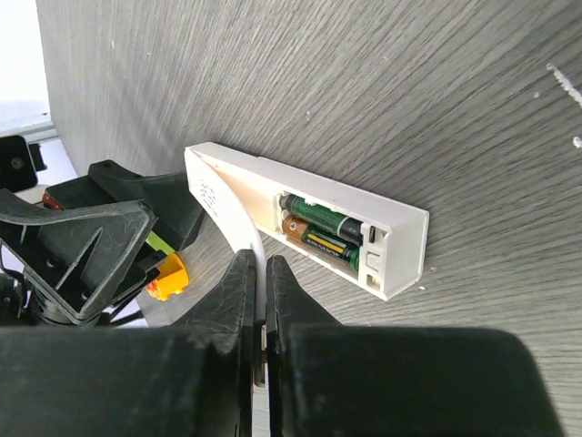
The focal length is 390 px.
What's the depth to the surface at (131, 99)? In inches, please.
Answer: 13.4
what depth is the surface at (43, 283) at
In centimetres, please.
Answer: 22.2
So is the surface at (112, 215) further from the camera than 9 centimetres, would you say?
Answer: yes
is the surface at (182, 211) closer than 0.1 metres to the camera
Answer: no
